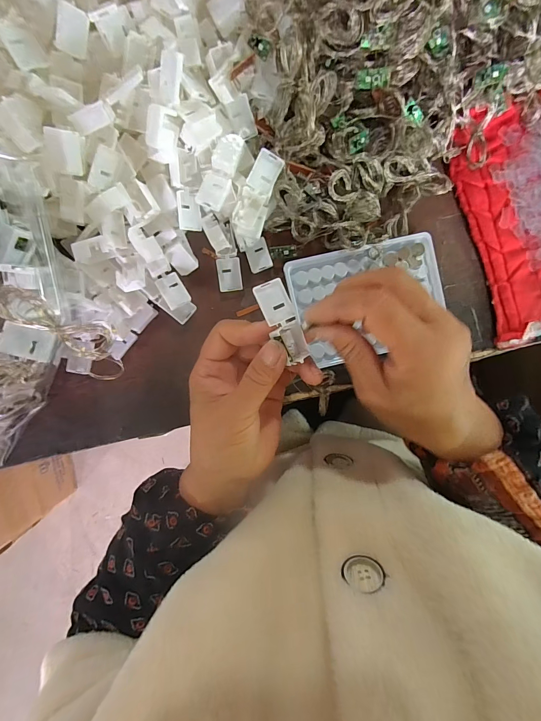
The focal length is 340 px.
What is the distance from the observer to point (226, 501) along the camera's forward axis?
0.255 metres

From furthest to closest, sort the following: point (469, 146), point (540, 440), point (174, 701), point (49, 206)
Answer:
point (469, 146)
point (49, 206)
point (540, 440)
point (174, 701)

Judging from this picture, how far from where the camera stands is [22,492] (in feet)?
2.593

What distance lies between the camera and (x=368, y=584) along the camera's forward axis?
0.195 meters

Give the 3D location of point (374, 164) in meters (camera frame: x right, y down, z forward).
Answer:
(0.081, -0.152, 0.265)

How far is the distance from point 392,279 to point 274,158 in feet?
0.457

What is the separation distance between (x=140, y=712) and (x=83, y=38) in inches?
14.82

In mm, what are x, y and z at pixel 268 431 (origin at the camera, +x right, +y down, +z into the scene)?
(-2, 53, 257)

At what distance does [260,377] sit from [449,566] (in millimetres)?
146

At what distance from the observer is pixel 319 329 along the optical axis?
212mm

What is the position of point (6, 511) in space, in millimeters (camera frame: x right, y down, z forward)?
(-573, 329, 739)

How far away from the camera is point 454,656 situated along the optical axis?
155 millimetres

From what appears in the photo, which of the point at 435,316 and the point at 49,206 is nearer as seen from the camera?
the point at 435,316

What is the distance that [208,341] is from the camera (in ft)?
0.789

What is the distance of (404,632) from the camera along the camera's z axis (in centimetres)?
16.5

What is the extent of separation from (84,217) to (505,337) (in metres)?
0.357

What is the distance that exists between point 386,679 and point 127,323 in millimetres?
275

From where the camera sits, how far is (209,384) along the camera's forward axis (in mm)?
243

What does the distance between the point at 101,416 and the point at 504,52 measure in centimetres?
42.6

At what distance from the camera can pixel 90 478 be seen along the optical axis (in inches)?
39.41

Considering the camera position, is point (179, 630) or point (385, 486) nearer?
point (179, 630)

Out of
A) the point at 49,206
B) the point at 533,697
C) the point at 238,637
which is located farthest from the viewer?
the point at 49,206

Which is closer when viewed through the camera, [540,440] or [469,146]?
[540,440]
